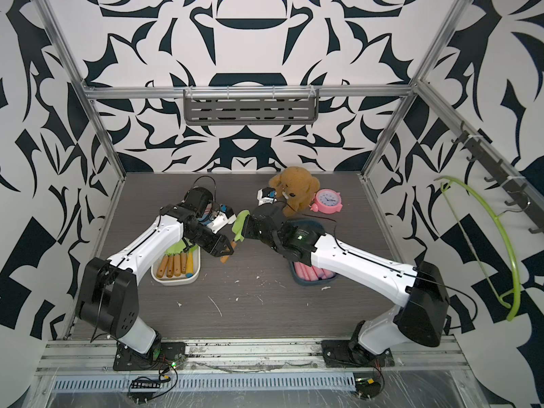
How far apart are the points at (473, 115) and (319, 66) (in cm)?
46.9
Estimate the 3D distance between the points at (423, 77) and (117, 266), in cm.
111.2
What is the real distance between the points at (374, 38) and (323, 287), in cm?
83.2
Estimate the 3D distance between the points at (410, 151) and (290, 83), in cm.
52.4
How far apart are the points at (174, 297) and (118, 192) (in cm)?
61.2
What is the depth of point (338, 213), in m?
1.088
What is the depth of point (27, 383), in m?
0.713
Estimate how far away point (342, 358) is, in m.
0.745
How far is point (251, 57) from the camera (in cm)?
87.2
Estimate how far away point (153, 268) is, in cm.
86.8
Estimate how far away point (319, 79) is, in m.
0.929
